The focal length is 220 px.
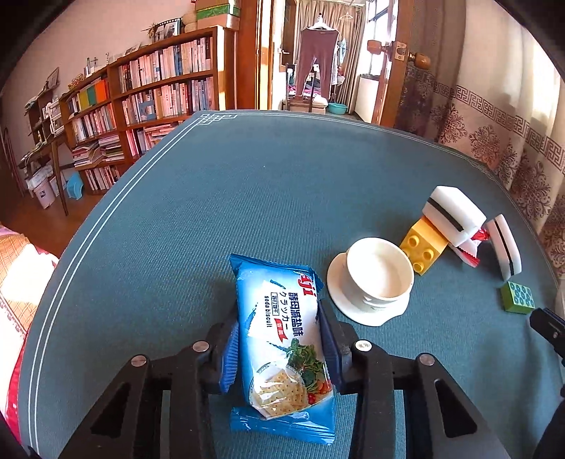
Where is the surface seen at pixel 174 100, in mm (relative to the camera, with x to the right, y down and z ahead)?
(-650, -877, 946)

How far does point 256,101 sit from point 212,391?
1407 mm

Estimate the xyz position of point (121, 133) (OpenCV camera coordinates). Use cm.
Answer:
(-113.8, -80.2, 104.4)

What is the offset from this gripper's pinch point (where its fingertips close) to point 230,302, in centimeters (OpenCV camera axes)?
(-3.5, 0.1, 0.8)

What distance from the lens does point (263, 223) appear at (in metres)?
0.187

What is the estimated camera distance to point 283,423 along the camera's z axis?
3.10 inches

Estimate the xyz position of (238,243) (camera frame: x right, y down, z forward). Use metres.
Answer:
(-0.036, -0.004, 0.172)

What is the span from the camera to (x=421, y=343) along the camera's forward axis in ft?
0.395

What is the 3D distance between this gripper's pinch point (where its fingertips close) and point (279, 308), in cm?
2.4

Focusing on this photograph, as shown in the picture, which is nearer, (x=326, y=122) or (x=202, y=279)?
(x=202, y=279)

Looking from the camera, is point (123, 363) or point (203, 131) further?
point (203, 131)

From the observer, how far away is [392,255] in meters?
0.142

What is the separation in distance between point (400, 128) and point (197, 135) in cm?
77.7

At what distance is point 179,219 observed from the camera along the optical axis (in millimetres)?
187

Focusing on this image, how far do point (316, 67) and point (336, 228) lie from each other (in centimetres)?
270.6

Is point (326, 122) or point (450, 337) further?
point (326, 122)

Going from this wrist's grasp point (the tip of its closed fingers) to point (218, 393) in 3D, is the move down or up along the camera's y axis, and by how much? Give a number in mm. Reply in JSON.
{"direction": "down", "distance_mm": 17}

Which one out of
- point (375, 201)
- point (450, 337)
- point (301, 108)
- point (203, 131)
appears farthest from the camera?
point (301, 108)

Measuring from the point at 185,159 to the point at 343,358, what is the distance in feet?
0.974

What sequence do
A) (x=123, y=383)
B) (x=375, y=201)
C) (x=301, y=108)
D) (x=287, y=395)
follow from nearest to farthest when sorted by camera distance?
1. (x=123, y=383)
2. (x=287, y=395)
3. (x=375, y=201)
4. (x=301, y=108)

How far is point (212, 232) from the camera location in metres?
0.179

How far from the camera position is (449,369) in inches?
4.12

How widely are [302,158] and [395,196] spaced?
127 mm

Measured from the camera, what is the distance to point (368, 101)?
273.9 centimetres

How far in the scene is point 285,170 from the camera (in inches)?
9.59

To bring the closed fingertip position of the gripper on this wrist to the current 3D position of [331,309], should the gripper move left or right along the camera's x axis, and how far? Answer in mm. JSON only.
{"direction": "right", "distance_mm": 24}

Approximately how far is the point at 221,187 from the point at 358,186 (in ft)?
0.501
